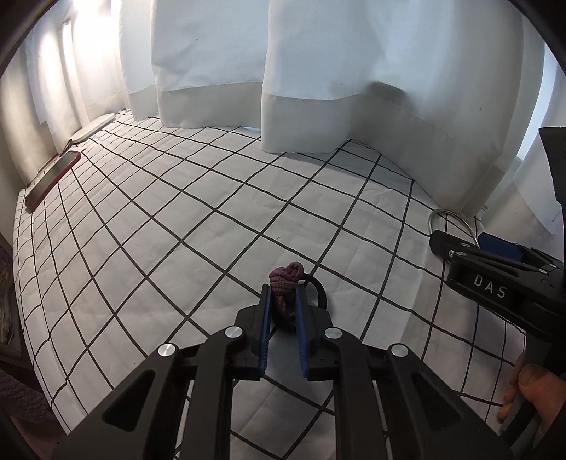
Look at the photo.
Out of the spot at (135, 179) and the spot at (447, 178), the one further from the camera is the spot at (135, 179).
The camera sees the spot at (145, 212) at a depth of seven inches.
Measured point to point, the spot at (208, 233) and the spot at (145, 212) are three inches apart.
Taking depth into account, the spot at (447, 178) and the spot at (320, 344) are eight inches apart.
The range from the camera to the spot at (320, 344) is three inches.
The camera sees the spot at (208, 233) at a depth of six inches.
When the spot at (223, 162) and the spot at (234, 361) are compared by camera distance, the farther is the spot at (223, 162).
